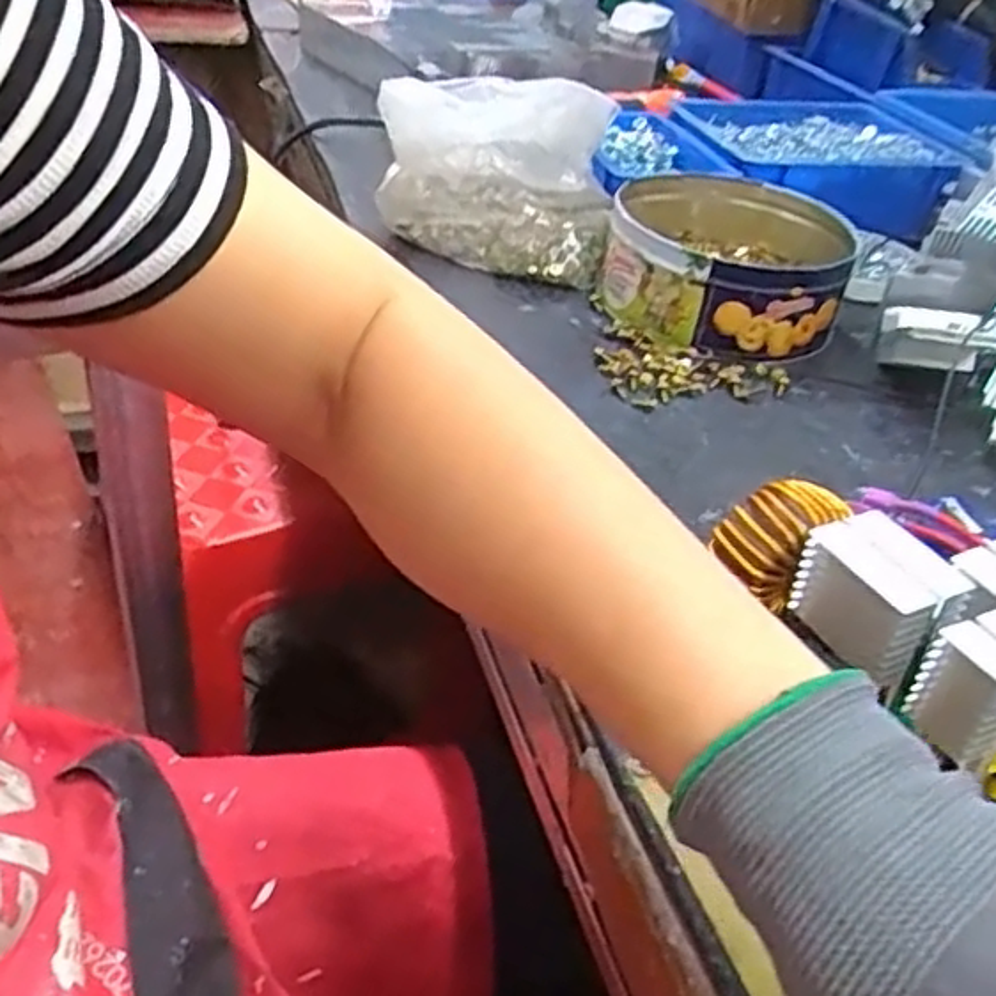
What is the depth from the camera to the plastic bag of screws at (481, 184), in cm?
63.7
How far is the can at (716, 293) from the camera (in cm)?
62.2
